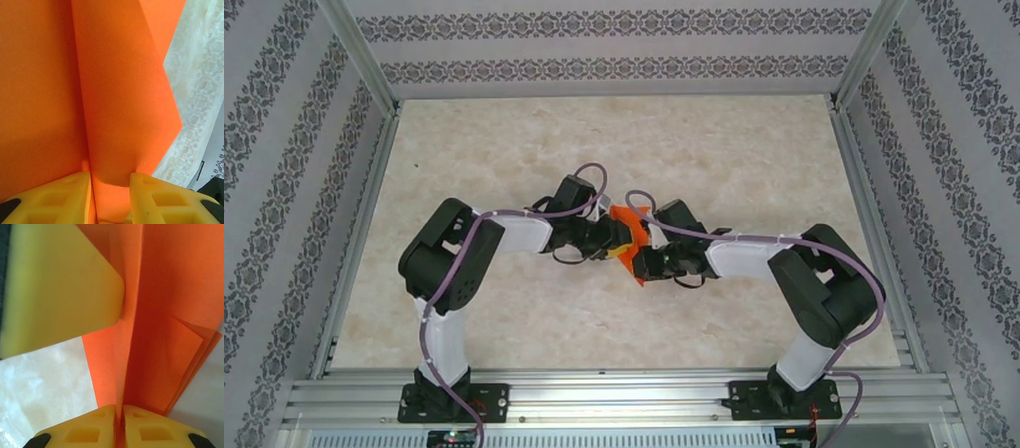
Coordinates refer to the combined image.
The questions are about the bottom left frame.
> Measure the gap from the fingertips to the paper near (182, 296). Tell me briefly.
Distance from the claw tips to the paper near (182, 296) is estimated at 0.061 metres.
